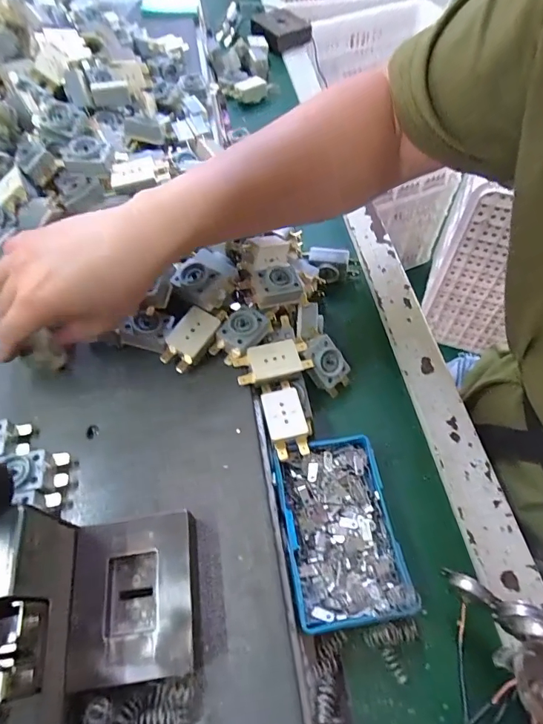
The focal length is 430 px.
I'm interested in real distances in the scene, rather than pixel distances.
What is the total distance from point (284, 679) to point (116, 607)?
10.2cm

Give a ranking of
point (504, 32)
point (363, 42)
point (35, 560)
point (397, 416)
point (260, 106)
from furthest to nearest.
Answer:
point (363, 42) → point (260, 106) → point (397, 416) → point (504, 32) → point (35, 560)

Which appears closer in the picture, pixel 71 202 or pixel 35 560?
pixel 35 560

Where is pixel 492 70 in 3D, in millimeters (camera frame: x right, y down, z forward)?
(123, -162, 239)

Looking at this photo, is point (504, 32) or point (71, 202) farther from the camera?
point (71, 202)

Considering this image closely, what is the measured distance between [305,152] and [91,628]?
0.32m

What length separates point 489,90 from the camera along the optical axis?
0.800ft

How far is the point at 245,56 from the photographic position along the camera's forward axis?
0.62 metres

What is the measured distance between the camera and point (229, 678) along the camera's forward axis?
0.770 ft

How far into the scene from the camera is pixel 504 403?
0.36 m

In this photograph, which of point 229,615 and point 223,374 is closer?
point 229,615

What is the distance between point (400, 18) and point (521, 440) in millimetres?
1247

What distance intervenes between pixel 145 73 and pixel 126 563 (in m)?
0.54

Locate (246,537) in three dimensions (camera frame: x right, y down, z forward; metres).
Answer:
(-0.016, 0.112, 0.274)

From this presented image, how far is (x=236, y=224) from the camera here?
0.991 ft

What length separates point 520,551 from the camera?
0.29m

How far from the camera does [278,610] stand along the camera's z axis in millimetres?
254

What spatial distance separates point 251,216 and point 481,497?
26.0 cm

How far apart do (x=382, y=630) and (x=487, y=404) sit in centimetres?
21.1

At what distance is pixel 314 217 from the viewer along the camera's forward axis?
33.7 cm

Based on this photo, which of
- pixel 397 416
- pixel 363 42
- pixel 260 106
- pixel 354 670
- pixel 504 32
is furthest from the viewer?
pixel 363 42

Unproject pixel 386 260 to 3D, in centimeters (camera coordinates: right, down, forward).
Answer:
(11.6, -10.3, 43.2)

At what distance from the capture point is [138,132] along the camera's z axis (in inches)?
17.05
